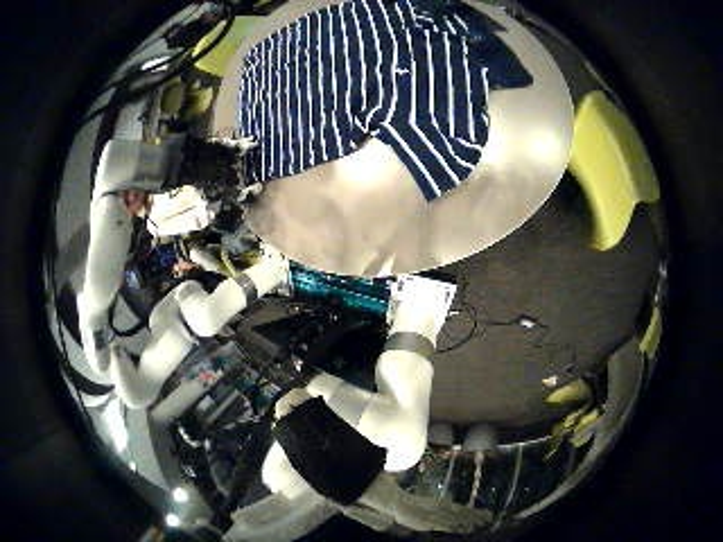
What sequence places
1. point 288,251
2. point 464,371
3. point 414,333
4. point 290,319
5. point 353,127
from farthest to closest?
point 464,371 > point 290,319 > point 288,251 > point 414,333 > point 353,127

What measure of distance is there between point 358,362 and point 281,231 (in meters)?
0.372

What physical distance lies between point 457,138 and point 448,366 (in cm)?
173.6

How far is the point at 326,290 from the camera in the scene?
0.504 m

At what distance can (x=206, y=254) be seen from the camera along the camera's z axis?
3.924ft

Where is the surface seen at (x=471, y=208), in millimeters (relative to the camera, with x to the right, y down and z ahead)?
(169, -85, 214)

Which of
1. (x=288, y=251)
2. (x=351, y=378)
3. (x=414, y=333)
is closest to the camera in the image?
(x=414, y=333)

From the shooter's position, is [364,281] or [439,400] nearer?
[364,281]

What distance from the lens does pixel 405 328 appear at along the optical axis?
0.292m

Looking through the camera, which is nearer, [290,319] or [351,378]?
[351,378]

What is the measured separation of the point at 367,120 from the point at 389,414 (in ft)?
1.295

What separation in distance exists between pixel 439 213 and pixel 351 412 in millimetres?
298

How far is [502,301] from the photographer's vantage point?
2.918ft

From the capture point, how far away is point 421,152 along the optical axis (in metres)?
0.190

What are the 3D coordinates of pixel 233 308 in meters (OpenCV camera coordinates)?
(-0.319, 0.108, 0.378)

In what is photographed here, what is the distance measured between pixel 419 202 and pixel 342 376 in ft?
1.193

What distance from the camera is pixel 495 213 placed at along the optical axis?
19.8cm

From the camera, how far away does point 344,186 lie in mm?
284

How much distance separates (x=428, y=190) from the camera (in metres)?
0.212

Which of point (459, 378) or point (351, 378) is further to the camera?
point (459, 378)

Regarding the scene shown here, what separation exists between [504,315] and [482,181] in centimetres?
120.0

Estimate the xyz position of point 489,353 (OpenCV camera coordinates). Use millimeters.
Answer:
(1089, 711, 1070)

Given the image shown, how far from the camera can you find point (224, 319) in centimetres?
35.2
